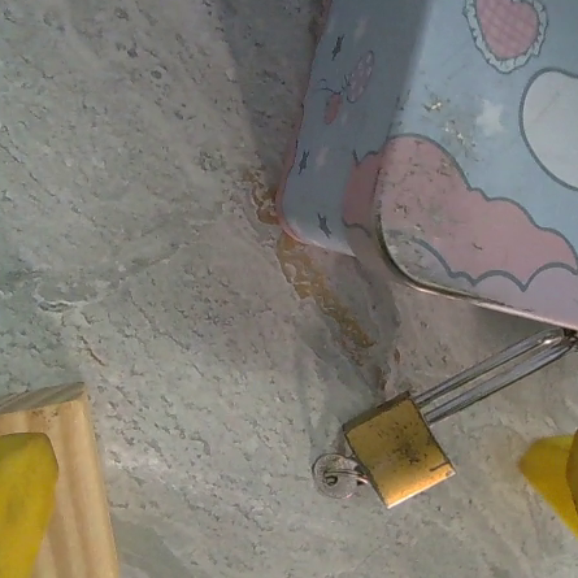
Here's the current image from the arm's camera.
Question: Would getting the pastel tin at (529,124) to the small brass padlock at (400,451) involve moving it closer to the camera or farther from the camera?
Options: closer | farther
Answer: farther

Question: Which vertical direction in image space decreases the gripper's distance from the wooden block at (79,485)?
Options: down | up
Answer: down

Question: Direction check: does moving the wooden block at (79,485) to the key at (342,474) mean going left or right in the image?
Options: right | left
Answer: right

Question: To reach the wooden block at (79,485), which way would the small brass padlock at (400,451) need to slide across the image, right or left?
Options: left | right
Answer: left

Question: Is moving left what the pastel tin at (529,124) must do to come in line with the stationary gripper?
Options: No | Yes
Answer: Yes

